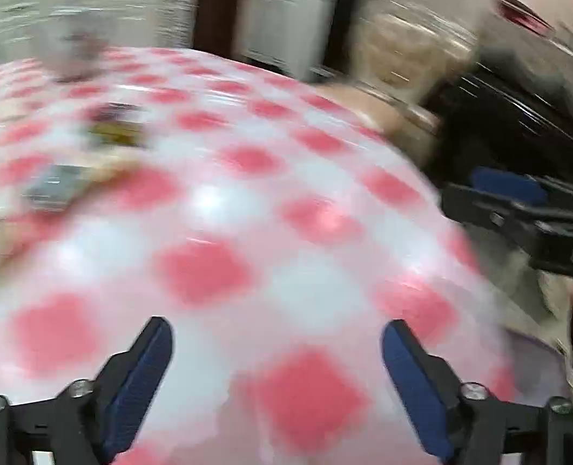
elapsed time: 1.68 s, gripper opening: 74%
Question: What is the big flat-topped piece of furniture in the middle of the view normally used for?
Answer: Eating meals or putting things on

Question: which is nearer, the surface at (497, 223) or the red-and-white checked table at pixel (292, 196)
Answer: the surface at (497, 223)

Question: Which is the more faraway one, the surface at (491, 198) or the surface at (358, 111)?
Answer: the surface at (358, 111)

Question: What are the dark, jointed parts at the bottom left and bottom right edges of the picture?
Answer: Gripper fingers

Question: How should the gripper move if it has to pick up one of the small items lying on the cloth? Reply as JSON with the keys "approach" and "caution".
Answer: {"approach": "come down slowly from above and close gently around the item", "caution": "avoid snagging or dragging the cloth"}

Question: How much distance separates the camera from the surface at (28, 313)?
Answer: about 16.8 cm

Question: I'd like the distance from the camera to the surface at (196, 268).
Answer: about 22.8 cm

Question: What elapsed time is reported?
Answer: 1.68 s

